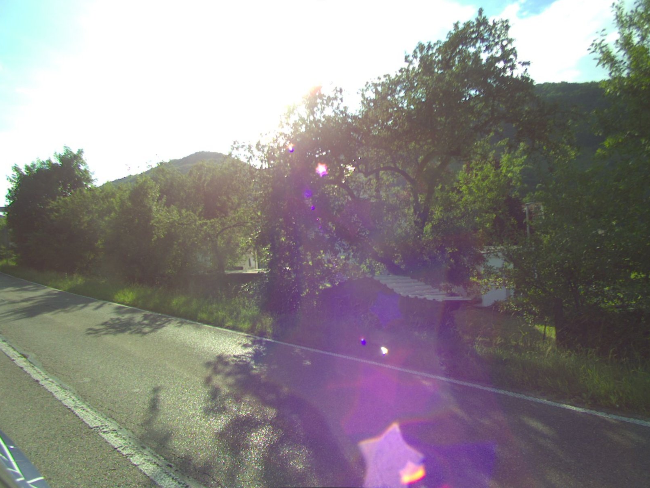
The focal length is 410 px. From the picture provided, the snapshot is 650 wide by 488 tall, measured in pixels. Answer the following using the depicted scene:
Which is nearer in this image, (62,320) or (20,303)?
(62,320)

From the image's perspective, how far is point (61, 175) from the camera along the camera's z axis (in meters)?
29.3

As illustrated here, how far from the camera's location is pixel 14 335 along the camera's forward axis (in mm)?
7058

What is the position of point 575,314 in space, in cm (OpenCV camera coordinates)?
(383, 105, 621)

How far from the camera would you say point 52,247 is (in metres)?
23.7

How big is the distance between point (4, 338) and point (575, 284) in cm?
936

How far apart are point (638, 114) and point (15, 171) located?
33.9m

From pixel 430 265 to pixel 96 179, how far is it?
101ft

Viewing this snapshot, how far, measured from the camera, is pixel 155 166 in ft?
78.6

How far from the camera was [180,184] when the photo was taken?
23613 mm

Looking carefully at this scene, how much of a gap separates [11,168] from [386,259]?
28593 millimetres

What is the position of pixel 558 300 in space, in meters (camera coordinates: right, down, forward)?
(3.71, 0.87, 6.45)

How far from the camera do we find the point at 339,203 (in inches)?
404

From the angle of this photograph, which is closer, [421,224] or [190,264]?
[421,224]

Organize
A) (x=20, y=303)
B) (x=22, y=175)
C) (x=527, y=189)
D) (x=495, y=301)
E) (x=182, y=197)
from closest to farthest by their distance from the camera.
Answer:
(x=527, y=189) < (x=20, y=303) < (x=495, y=301) < (x=182, y=197) < (x=22, y=175)

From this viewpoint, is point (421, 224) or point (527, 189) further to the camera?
point (421, 224)

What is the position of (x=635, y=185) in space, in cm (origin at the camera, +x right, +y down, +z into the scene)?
(378, -69, 492)

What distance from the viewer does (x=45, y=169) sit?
97.9 ft

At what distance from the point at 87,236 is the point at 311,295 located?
64.3 ft

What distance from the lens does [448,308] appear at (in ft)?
27.1

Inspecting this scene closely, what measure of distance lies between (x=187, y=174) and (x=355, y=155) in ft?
46.3

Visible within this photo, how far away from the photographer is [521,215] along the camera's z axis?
33.0 metres

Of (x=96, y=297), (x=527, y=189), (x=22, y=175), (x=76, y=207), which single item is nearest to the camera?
(x=527, y=189)
